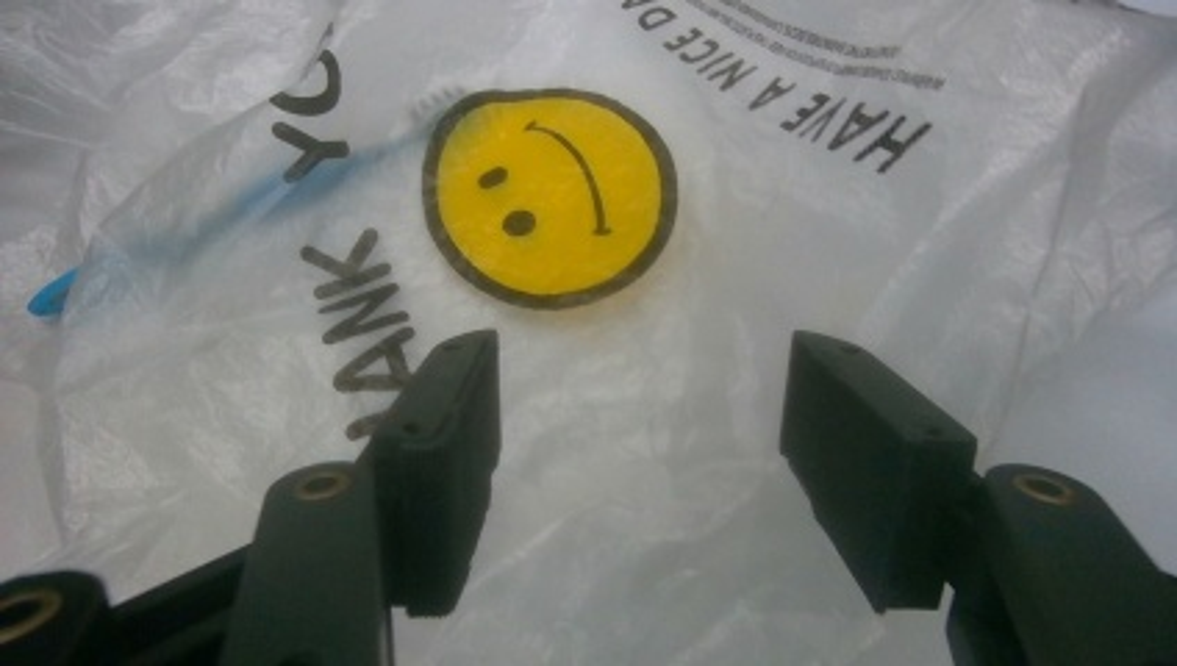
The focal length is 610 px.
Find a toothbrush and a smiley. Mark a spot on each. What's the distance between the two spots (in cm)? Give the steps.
Toothbrush: pixel (51, 295), depth ≈ 22.7 cm
Smiley: pixel (551, 195), depth ≈ 22.9 cm
Gap across the image ≈ 19.3 cm
Depth gap = 22.9 − 22.7 = 0.2 cm
Distance = √(gap across the image² + depth gap²) = √(19.3² + 0.2²) = 19.3 cm
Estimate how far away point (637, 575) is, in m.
0.160
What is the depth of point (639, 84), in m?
0.259
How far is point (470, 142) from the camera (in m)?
0.251
